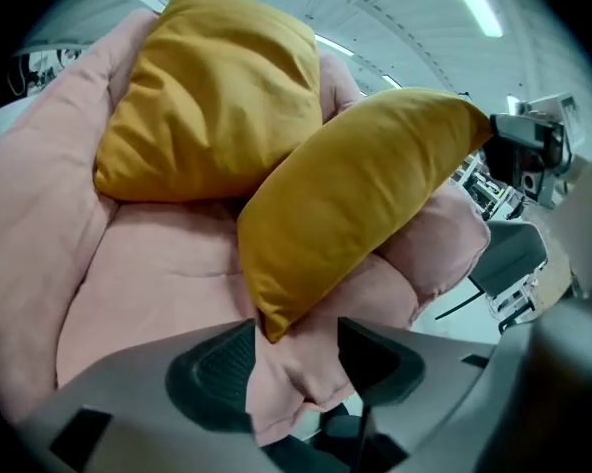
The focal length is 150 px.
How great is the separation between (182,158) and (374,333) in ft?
0.748

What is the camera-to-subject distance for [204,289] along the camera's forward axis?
15.3cm

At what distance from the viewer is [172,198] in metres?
0.162

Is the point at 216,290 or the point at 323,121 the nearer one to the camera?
the point at 216,290

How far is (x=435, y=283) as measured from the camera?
164mm

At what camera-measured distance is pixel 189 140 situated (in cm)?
13.3

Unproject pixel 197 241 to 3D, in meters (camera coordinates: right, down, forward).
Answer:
(-0.126, 0.005, 0.173)

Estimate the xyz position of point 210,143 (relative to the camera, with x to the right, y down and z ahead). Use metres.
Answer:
(-0.098, -0.108, 0.146)

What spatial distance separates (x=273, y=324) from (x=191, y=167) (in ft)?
0.651

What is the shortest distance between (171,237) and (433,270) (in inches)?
13.71

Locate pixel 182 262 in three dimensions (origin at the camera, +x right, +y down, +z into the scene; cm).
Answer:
(-13.3, 2.9, 15.1)

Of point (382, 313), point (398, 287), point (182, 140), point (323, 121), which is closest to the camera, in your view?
point (182, 140)

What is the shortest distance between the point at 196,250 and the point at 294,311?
139mm

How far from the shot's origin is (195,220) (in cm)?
18.6

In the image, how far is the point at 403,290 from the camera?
0.575 ft

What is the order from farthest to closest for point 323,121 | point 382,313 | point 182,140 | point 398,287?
1. point 323,121
2. point 398,287
3. point 382,313
4. point 182,140

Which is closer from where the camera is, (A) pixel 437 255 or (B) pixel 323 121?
(A) pixel 437 255

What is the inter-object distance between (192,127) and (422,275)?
347 millimetres

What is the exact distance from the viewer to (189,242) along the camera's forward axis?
166 mm

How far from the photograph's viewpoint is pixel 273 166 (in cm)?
20.4

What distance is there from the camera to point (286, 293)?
0.462ft

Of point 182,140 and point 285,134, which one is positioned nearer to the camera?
point 182,140
